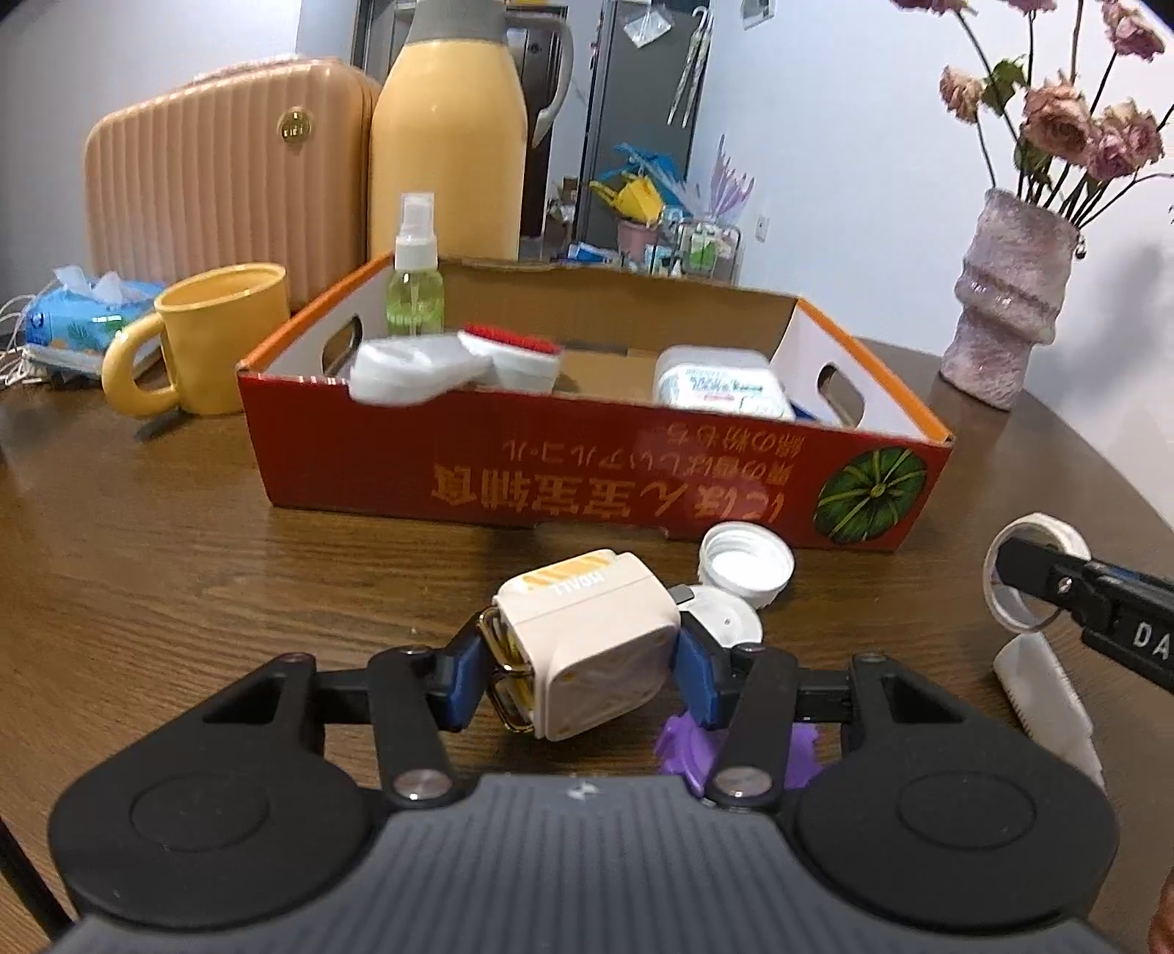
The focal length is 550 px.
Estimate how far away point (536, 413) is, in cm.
20.2
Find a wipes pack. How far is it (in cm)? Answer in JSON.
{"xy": [723, 385], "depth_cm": 25.0}
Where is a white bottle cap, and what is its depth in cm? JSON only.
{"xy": [747, 567], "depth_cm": 22.0}
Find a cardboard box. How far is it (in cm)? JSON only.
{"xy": [514, 470], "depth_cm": 21.9}
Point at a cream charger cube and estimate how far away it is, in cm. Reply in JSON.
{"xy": [588, 646], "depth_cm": 12.0}
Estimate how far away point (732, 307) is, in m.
0.40
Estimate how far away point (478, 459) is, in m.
0.22
